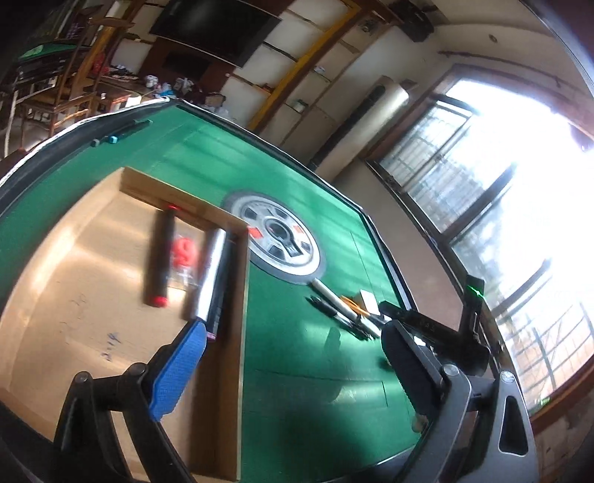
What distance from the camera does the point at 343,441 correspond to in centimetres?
20.6

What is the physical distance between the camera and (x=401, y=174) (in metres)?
1.900

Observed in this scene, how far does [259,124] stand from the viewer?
212.0cm

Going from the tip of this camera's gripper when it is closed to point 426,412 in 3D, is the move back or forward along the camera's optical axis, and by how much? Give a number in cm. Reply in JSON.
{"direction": "back", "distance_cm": 7.3}

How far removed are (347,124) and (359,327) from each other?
82.85 inches

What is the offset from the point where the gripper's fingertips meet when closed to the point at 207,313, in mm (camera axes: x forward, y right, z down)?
(80, -85, 22)

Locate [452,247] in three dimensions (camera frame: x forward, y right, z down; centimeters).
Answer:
(123.1, 104.1, -5.9)

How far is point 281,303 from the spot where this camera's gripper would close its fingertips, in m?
0.182

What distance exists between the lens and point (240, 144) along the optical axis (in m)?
0.608

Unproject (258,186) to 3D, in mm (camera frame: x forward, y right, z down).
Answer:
(498, -80, -159)

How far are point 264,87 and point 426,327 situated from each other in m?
2.523

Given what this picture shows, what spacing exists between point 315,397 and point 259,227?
0.281 m

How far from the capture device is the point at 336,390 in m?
0.260

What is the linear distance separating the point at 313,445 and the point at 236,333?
156 millimetres

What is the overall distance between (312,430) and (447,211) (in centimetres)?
166.6

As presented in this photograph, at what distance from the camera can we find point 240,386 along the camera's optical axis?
0.519 feet

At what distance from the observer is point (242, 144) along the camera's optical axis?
0.616 metres

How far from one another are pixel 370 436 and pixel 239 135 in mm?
817

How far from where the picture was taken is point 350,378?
11.34 inches

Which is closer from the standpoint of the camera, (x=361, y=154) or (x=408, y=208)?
(x=408, y=208)

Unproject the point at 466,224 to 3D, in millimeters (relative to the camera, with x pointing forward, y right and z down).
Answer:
(1157, 1125, -204)

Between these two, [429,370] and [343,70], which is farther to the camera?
[343,70]

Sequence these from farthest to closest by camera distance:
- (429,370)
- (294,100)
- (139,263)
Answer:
(294,100)
(139,263)
(429,370)

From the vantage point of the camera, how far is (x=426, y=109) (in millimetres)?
1702

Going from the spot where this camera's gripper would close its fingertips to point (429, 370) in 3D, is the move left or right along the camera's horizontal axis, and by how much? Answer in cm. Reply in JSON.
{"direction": "right", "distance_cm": 5.1}

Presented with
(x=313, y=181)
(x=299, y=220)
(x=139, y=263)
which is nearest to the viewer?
(x=139, y=263)

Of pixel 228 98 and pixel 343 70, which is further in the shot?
pixel 228 98
